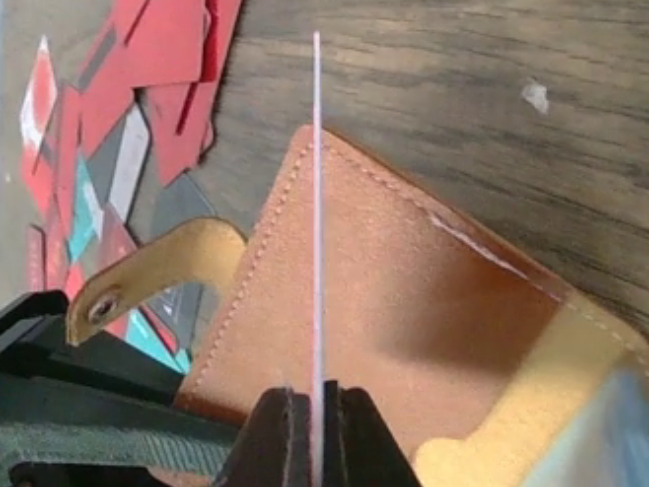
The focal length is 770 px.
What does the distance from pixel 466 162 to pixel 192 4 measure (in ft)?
0.490

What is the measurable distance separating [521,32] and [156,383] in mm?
118

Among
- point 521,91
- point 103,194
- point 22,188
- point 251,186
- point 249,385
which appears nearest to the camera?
point 521,91

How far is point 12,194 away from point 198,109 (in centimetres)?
36.3

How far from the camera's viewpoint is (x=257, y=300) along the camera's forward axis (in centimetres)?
16.3

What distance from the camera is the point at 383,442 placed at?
0.259ft

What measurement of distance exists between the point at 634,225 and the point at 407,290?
4.1 cm

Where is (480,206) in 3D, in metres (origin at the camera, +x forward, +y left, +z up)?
(0.161, -0.032, 0.008)

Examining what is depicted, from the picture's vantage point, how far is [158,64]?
302 mm

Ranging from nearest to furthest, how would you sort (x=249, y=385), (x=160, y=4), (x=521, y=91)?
(x=521, y=91)
(x=249, y=385)
(x=160, y=4)

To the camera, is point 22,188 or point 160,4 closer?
point 160,4

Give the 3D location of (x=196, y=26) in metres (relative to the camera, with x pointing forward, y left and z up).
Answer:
(0.269, 0.046, 0.078)

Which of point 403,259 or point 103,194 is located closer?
point 403,259

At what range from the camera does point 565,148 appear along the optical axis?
0.463ft

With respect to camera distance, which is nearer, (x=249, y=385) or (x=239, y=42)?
(x=249, y=385)

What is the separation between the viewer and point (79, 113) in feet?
1.347

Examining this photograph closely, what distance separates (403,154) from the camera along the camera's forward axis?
18.1cm

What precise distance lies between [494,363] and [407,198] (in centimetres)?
3.3

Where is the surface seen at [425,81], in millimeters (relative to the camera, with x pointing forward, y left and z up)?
(173, -23, 37)

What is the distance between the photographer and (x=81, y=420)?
0.175 meters

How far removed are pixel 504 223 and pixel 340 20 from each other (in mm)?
78

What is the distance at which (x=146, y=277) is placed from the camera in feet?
0.584

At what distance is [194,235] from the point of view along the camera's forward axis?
182 mm
